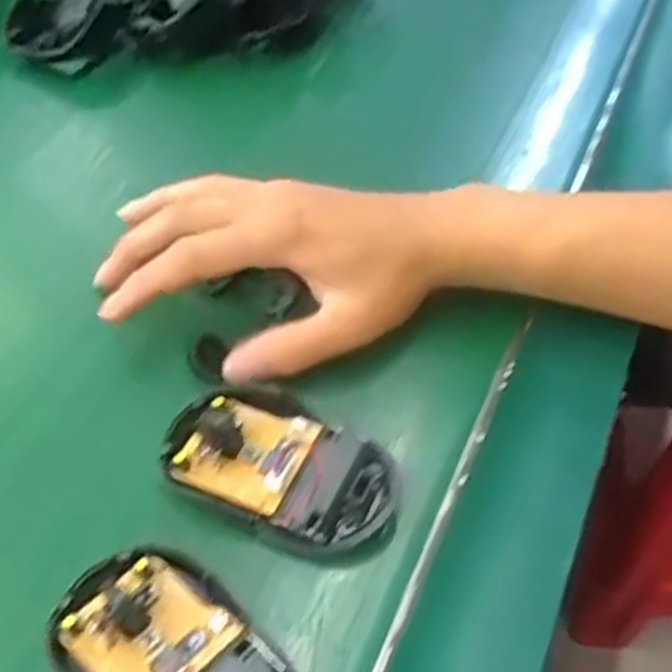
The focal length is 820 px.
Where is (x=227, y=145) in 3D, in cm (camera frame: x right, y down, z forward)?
(-7.4, -13.5, 60.9)

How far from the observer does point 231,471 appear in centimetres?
33.8

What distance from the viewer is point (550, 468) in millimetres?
352

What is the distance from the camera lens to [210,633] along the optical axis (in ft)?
0.963

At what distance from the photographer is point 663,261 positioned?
369mm

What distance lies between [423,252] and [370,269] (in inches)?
1.06

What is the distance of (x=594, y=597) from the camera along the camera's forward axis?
42.30 inches

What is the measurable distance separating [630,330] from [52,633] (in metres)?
0.277

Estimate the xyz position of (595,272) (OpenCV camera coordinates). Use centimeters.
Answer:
(12.4, -3.0, 37.8)

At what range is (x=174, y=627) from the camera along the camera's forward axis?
0.969ft

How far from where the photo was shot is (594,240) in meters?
0.375

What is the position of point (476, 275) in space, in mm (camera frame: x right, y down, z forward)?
(68, -28, 386)

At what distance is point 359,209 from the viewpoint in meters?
0.378

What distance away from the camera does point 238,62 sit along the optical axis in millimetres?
546

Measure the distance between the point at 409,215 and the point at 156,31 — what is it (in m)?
0.225
